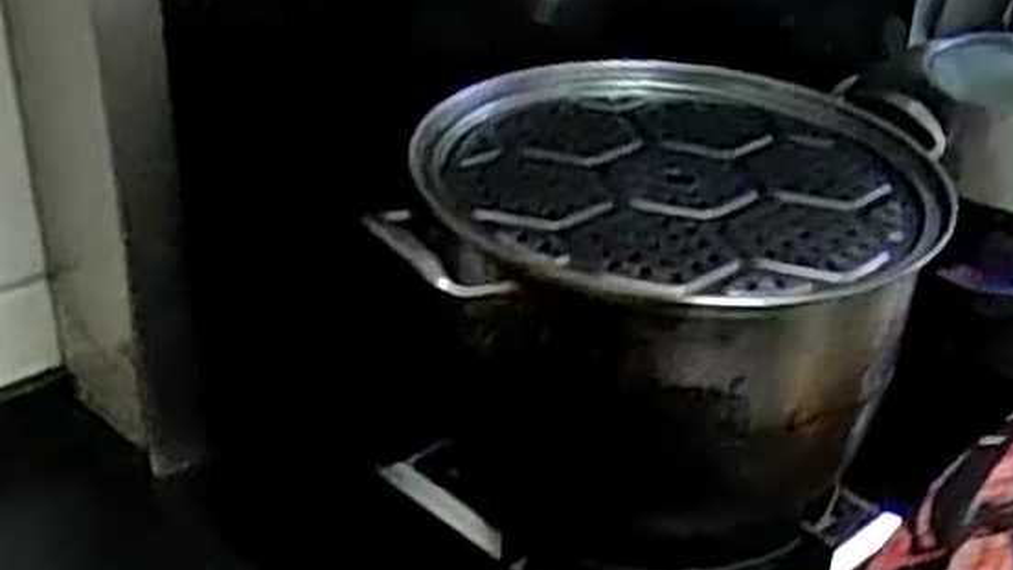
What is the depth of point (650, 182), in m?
0.743
